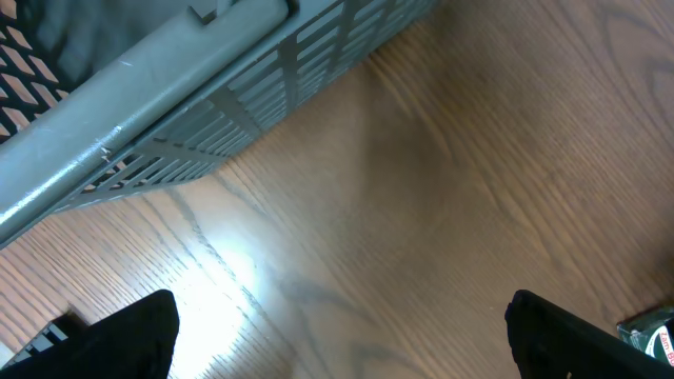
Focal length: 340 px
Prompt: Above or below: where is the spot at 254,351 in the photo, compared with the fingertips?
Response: below

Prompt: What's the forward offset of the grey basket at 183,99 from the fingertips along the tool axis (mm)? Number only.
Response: 52

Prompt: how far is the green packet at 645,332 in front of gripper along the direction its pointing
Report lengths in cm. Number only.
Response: 19.0

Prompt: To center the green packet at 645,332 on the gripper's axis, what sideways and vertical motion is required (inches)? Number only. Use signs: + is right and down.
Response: 13.0, 8.9

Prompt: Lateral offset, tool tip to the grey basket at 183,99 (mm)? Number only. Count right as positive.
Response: -55

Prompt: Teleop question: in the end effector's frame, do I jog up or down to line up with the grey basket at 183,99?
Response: up

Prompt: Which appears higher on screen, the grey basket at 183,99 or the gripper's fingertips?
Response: the grey basket at 183,99

